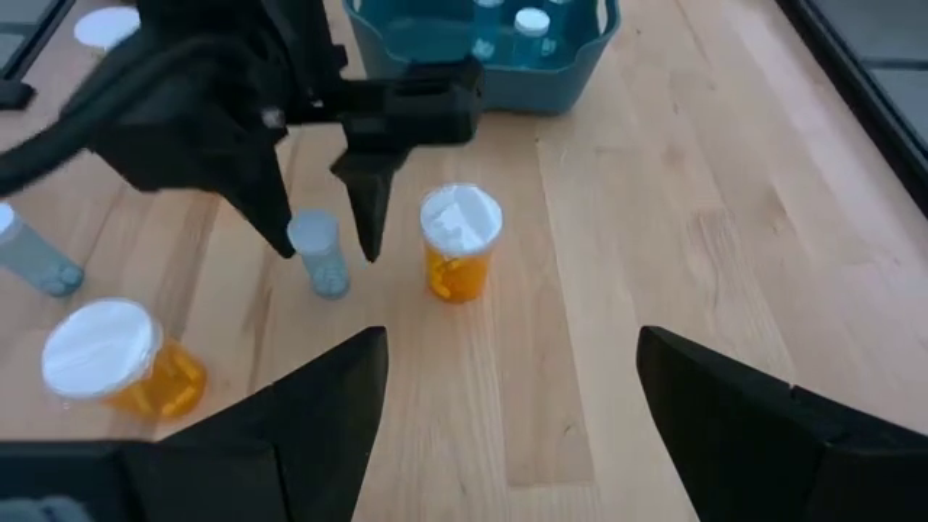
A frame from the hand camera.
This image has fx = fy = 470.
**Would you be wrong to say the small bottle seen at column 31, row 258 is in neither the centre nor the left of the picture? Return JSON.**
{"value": "yes"}

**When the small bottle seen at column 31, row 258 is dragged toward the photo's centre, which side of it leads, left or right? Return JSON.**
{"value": "right"}

